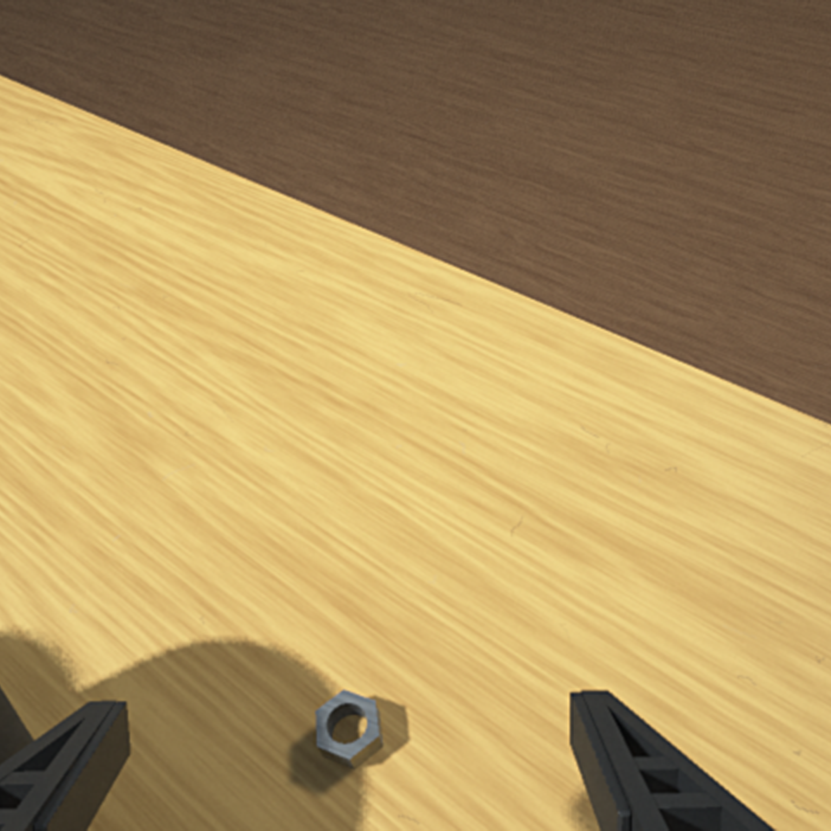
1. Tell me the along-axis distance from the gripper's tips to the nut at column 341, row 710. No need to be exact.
roughly 3 inches
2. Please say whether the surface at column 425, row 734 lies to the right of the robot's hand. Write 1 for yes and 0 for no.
1
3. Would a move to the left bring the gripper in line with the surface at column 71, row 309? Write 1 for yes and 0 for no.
1
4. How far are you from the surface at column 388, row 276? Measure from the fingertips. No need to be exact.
roughly 9 inches
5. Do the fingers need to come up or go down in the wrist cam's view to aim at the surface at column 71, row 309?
up
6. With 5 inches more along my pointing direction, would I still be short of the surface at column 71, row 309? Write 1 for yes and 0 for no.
1
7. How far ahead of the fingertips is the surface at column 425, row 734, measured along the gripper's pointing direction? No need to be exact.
roughly 3 inches
